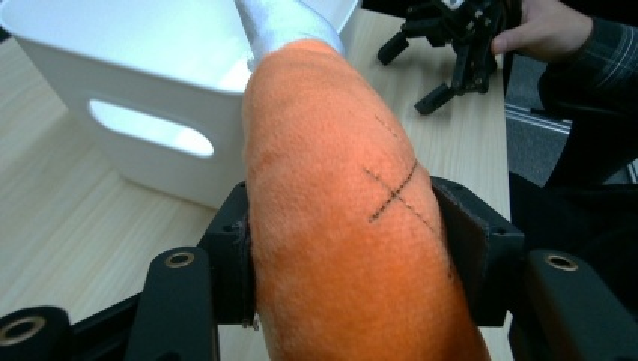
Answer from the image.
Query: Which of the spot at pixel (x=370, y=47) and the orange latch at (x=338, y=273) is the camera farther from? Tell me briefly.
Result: No orange latch in view, so I can't say.
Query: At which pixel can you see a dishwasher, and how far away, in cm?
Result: There isn't a dishwasher in this view.
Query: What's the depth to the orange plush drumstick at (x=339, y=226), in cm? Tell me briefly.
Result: 6.8 centimetres, roughly.
